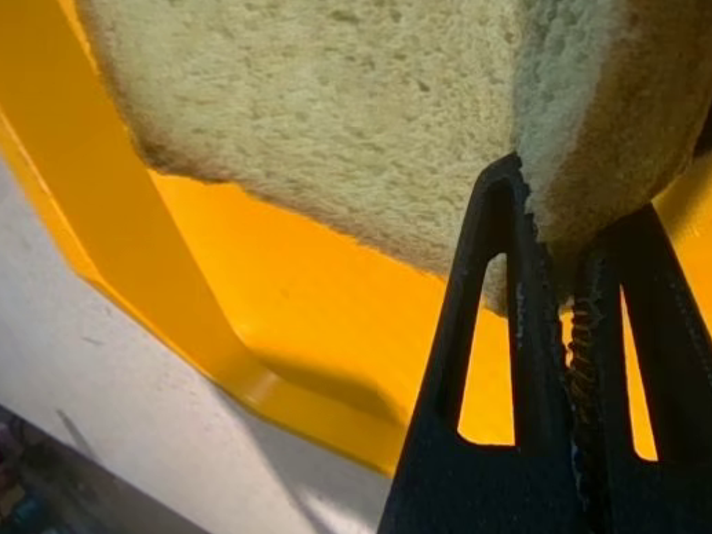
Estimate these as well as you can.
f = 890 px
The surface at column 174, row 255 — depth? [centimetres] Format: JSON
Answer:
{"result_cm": 30.9}
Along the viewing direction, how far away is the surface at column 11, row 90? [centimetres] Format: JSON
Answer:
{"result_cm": 27.8}
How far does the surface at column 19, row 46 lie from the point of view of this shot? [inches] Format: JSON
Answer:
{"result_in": 10.8}
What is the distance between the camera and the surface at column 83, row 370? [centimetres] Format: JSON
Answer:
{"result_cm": 53.4}
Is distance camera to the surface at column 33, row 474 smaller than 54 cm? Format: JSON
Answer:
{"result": false}
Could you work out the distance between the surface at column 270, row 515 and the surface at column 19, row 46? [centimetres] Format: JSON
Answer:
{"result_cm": 25.3}
